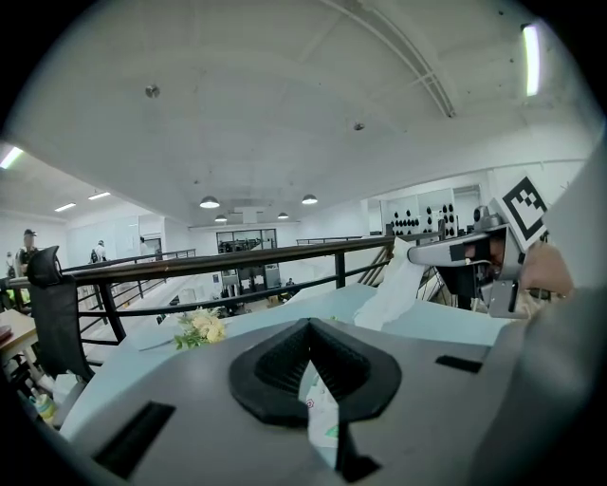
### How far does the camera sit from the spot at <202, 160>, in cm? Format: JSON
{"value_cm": 291.8}

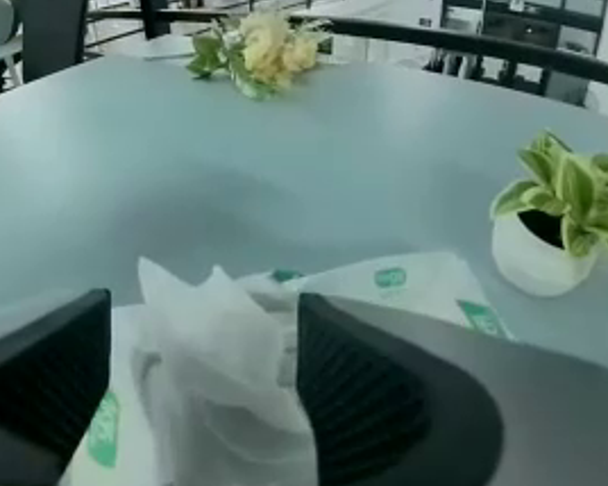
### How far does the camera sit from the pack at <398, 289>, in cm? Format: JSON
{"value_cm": 16.7}

